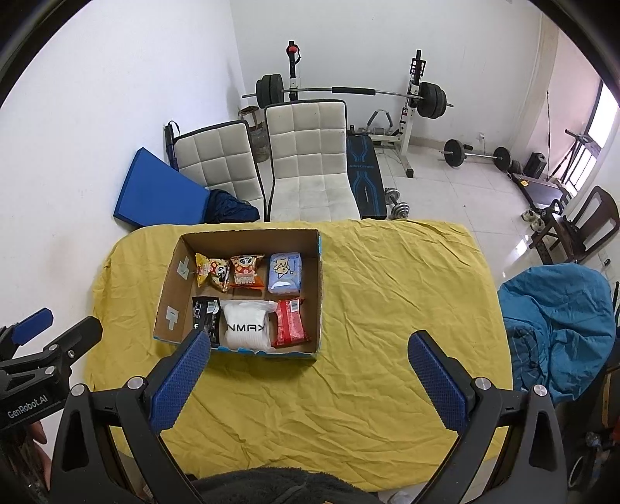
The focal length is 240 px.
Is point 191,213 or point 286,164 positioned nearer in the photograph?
point 191,213

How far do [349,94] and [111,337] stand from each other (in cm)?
225.2

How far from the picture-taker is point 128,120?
1.920ft

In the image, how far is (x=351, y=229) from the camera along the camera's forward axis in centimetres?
62.8

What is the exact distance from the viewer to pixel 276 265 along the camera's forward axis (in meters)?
0.534

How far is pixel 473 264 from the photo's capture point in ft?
1.786

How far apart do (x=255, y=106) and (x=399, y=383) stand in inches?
84.64

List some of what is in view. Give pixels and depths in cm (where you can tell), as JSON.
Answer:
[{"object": "blue beanbag", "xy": [558, 322]}, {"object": "open cardboard box", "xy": [174, 279], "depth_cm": 48.7}, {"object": "yellow-covered table", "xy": [388, 291], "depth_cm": 53.5}, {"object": "white bag", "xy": [246, 326], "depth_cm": 44.3}, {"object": "red packet", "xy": [289, 322], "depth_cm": 46.9}]

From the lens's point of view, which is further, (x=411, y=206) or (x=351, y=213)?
(x=411, y=206)

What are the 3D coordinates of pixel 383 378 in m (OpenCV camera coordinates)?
(0.154, 0.237, 0.430)

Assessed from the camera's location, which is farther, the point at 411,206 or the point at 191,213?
the point at 411,206

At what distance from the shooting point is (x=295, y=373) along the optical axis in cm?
44.6

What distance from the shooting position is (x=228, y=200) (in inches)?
41.39

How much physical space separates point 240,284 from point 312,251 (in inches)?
7.11

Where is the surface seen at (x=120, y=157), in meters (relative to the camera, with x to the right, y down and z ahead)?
(-0.671, -0.380, 0.598)

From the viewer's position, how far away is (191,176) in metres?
0.996

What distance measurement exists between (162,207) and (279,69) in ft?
5.430

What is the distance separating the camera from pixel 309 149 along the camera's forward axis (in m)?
1.115
